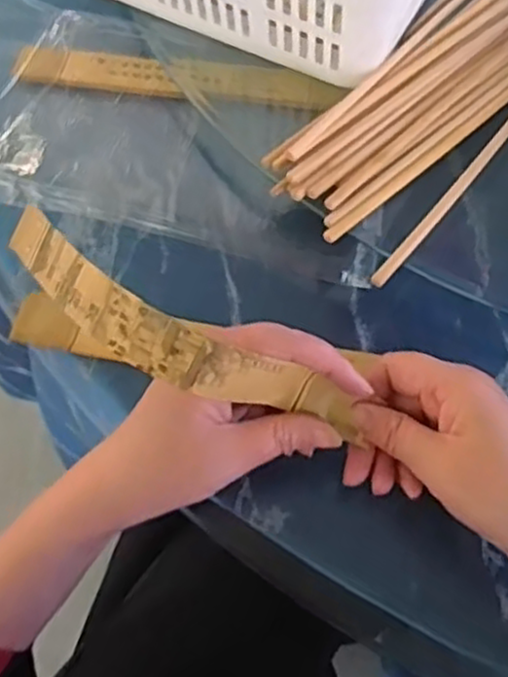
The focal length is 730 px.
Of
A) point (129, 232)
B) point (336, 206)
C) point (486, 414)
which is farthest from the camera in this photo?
point (129, 232)

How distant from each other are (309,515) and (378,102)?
25.5 centimetres

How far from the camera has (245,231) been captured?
1.593 ft

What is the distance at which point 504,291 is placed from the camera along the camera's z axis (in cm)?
46.6

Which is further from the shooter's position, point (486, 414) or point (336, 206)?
point (336, 206)

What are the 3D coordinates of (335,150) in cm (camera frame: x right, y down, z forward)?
(5.1, -11.8, 44.4)

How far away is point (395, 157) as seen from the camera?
0.45 metres

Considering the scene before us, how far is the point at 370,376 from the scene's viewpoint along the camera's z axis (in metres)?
0.39

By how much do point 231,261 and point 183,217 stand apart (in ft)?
0.15

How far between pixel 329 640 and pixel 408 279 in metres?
0.26

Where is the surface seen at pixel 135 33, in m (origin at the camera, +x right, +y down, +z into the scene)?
(-0.090, -0.230, 0.523)

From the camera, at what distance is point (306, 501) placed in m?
0.45

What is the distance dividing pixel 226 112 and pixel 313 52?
0.10 metres

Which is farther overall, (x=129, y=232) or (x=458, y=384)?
(x=129, y=232)

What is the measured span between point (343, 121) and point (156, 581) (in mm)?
351

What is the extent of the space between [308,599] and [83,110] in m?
0.38

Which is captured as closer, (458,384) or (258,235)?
(458,384)

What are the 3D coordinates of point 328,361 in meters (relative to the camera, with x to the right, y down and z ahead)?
(0.037, 0.009, 0.372)

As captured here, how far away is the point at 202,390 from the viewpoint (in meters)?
0.36

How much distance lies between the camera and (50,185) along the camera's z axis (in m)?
0.49

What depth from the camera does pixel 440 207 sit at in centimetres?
44.6

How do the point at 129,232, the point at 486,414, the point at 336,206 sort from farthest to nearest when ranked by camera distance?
1. the point at 129,232
2. the point at 336,206
3. the point at 486,414

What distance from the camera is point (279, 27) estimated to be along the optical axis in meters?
0.46
